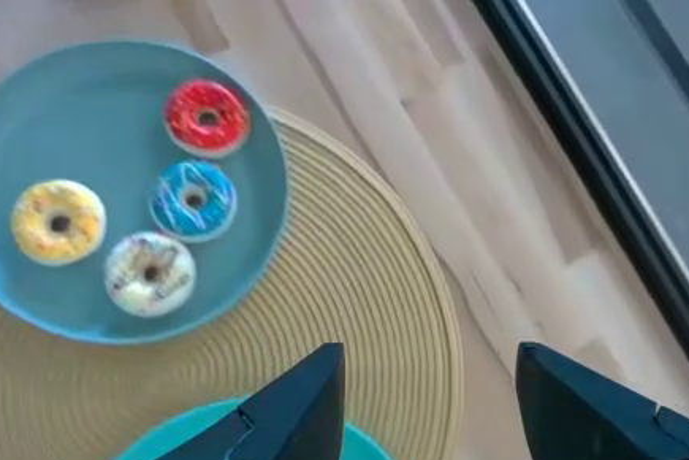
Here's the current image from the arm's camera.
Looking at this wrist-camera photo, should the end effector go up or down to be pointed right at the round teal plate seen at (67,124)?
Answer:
Up
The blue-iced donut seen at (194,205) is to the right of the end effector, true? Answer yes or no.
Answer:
No
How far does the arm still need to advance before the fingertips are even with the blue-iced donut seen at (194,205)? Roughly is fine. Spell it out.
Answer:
Twenty-two centimetres
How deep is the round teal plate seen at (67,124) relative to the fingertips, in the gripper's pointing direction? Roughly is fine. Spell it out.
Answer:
Twenty-three centimetres
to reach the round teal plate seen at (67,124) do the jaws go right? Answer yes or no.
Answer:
No
